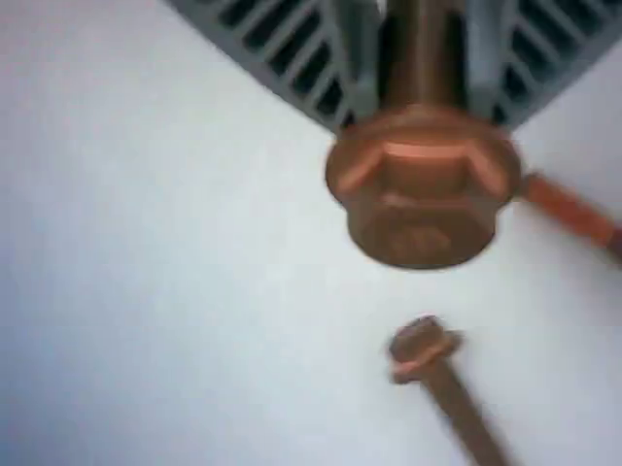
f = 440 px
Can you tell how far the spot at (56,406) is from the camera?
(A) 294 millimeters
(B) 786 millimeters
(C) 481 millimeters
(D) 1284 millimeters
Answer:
(A)
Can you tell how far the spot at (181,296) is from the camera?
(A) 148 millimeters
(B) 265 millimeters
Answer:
(B)
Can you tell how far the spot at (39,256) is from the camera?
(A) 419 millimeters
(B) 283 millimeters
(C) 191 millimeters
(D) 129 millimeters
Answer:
(B)
